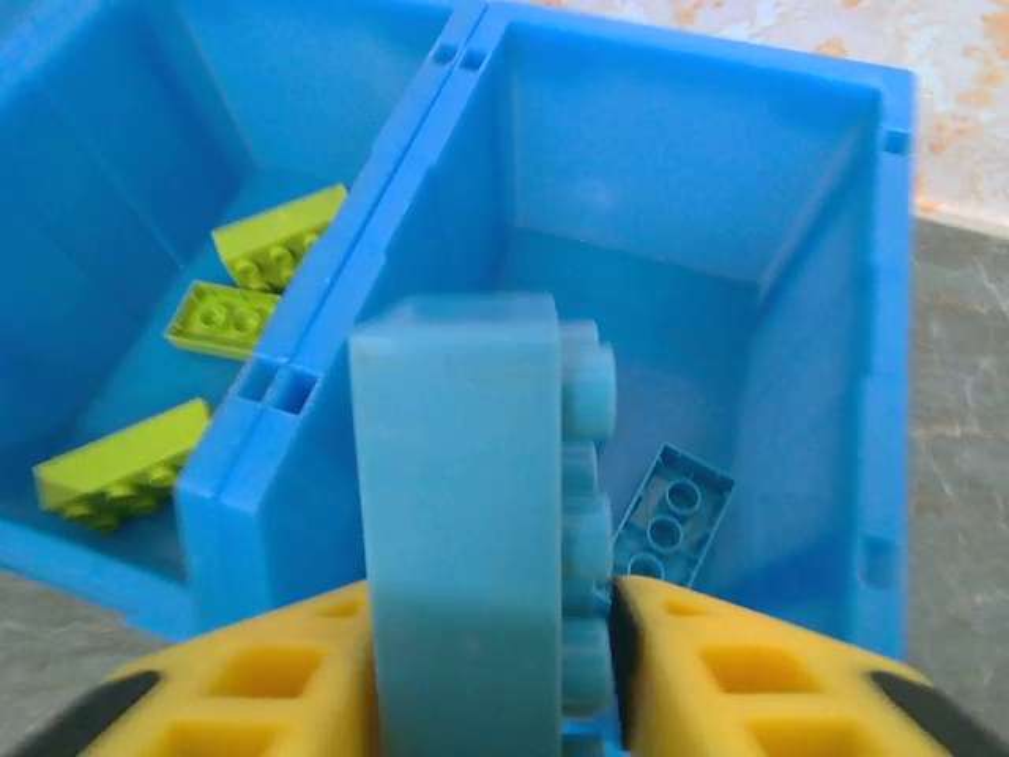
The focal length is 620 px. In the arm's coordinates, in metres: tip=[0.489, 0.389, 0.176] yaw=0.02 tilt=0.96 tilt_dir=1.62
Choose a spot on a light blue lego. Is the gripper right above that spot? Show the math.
Light blue lego: pixel (459, 475)
Going straight down, the gripper lands at: (513, 605)
Offset right in the image ≈ -0.004 m
Offset up in the image ≈ 0.006 m
Image right, in the arm's axes = (cos(yaw), sin(yaw)) = (cos(0.02), sin(0.02)) = (1.000, 0.020)
Image up, in the arm's axes = (-sin(yaw), cos(yaw)) = (-0.020, 1.000)
Move = offset right * image right + offset up * image up = -0.004 * (1.000, 0.020) + 0.006 * (-0.020, 1.000) = (-0.004, 0.006) m
New position = tip + move = (0.489, 0.389) + (-0.004, 0.006) = (0.485, 0.395) m
Length of the move = sqrt((-0.004)^2 + 0.006^2) = 0.007 m
Lined up (within 0.02 m)? 0.007 < 0.02, so yes
